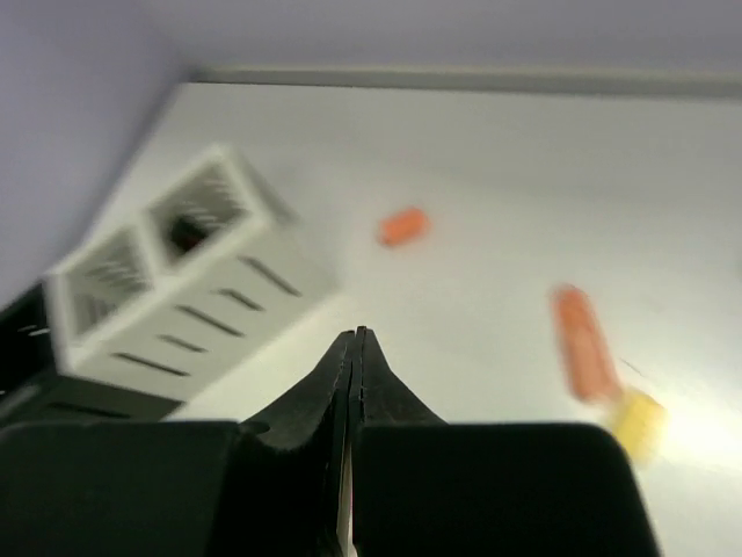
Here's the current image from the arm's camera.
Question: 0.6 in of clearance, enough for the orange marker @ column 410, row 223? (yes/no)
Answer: No.

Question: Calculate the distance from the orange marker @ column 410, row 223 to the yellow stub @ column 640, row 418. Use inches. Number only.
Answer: 9.0

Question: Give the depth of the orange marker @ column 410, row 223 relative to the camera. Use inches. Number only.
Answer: 16.0

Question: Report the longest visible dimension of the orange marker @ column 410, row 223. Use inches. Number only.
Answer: 1.8

